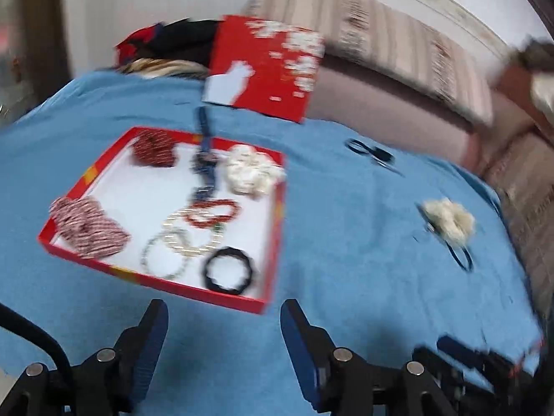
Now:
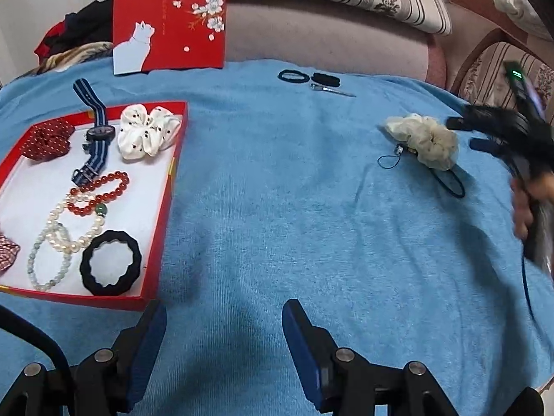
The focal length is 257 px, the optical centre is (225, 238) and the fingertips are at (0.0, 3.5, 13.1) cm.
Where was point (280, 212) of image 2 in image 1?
[347, 261]
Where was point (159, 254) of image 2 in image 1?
[273, 275]
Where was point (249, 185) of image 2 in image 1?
[327, 236]
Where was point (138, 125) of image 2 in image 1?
[247, 164]
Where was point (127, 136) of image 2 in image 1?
[241, 172]
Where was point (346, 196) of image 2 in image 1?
[390, 258]
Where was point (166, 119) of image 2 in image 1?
[274, 168]
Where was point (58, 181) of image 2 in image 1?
[168, 190]
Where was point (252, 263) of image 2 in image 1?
[327, 294]
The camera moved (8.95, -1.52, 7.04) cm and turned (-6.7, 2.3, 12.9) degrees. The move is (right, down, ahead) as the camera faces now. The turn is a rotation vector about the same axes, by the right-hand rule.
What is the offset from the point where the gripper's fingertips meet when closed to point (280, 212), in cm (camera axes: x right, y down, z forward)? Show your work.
Match in image 1: (347, 261)
Lens distortion: too large to triangulate
Depth by eye ~ 22.7 cm
Right of the camera ~ 5.0 cm
Down from the camera ~ -2.4 cm
Offset = (right, down, depth) - fingertips = (5.0, -2.4, 22.7) - (0.0, 3.5, 13.1) = (5.0, -5.9, 9.6) cm
Would the fingertips close on that exact spot? no
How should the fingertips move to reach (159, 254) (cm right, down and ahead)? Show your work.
Match in image 1: (273, 275)
Lens distortion: small
With the camera's turn undone = (273, 275) rotated by (6.7, -2.3, -12.9) degrees = (266, 234)
Shift in x = 266 - 159 = 107 px
Pixels from centre = 266 - 225 = 41 px
Depth = (focal length * move right - pixels from centre * move ahead) / shift = (257 * 8.95 - 41 * 7.04) / 107 = (2300.15 - 288.64) / 107 = 2011.51 / 107 = 18.8 cm
Right of the camera ~ -5.0 cm
Down from the camera ~ 1.2 cm
Offset = (right, down, depth) - fingertips = (-5.0, 1.2, 18.8) - (0.0, 3.5, 13.1) = (-5.0, -2.3, 5.7) cm
Would the fingertips close on that exact spot? no
